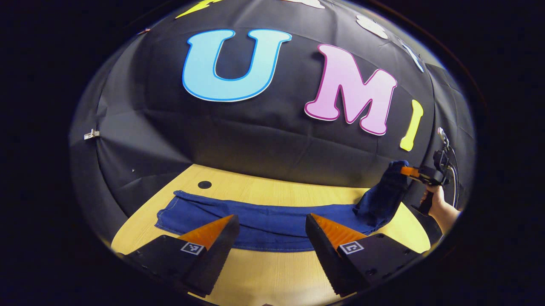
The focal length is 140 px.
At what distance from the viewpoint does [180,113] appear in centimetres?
38.4

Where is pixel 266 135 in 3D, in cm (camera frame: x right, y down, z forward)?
(-1.8, -7.3, 43.2)

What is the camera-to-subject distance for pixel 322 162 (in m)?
0.486

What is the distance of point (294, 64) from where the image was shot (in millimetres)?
302

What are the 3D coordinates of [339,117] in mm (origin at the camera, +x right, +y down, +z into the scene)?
(218, -139, 384)

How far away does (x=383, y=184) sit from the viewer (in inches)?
13.19

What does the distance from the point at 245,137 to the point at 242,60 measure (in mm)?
279

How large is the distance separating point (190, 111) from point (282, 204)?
481 mm

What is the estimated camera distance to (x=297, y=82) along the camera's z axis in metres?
0.332

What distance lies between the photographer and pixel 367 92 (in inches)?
13.01

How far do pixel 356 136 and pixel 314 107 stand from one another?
0.198 meters

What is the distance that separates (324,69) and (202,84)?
0.368 m

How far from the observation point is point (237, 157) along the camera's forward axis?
50.2 centimetres

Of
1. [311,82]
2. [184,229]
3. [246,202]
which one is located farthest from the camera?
[246,202]

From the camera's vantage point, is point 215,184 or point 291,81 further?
point 215,184

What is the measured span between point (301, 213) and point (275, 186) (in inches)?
6.84

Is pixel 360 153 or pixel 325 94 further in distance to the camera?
pixel 360 153

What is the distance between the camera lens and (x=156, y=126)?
41.1 cm

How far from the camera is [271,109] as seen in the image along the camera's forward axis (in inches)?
14.85

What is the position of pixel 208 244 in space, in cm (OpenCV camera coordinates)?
(-4.9, 7.9, 7.6)

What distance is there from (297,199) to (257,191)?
0.150 m

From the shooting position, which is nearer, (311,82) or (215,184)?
(311,82)

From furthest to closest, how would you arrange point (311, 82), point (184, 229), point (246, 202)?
point (246, 202) > point (311, 82) > point (184, 229)
